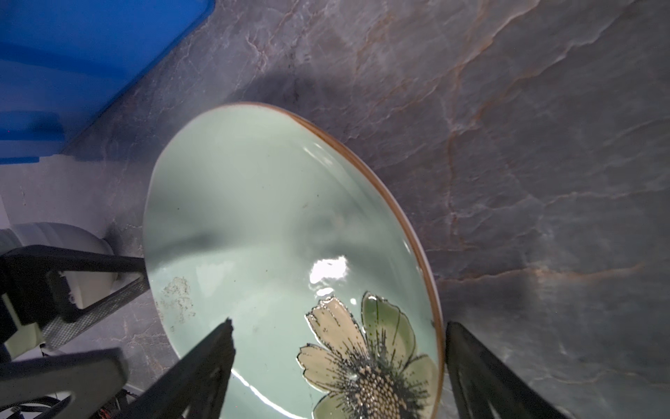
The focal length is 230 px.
closer to camera (point (277, 26) vs point (603, 97)) = point (603, 97)
depth to point (407, 19) = 10.2 cm
distance from camera to the painted flower @ (365, 362) = 11.7 cm
farther from lens, point (108, 52) or point (470, 177) = point (108, 52)
closer: point (302, 394) or point (523, 104) = point (523, 104)
